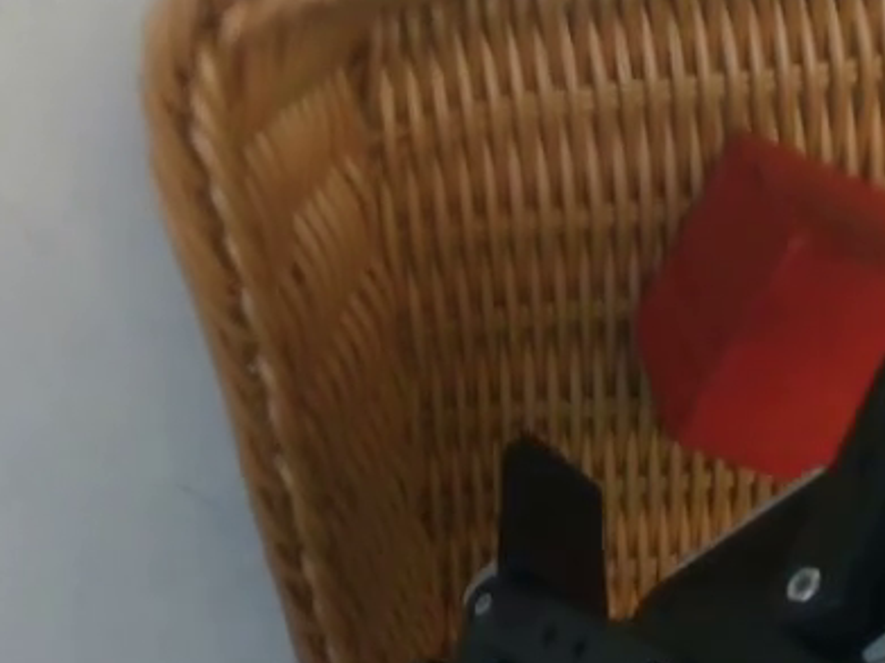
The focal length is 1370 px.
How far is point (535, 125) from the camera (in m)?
0.28
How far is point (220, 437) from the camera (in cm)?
33.8
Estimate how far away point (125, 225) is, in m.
0.30
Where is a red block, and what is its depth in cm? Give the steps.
Pixel: (788, 336)
Opposite edges: (706, 454), (854, 177)
Span in the image = √((854 - 706)² + (454 - 177)²) = 314 px
True span ≈ 6.4 cm
Depth = focal length × true span / span in the image = 1370 × 6.4 / 314 = 27.9 cm
